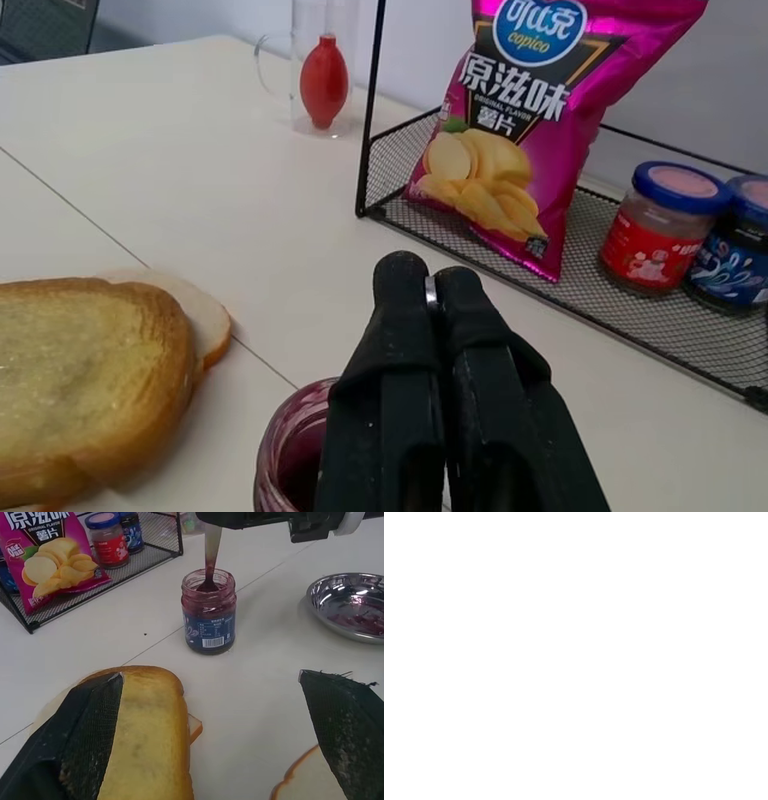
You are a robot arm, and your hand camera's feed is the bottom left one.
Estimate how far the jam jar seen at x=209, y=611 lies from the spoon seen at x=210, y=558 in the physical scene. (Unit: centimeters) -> 5.2 centimeters.
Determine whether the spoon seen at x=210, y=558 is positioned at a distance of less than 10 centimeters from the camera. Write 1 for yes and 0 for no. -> 0
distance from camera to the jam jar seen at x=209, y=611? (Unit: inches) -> 9.7 inches.
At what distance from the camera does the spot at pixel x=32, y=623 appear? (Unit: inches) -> 13.9 inches.
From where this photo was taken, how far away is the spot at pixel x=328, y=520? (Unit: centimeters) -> 18.4 centimeters.
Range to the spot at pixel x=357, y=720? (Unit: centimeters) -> 6.9 centimeters.
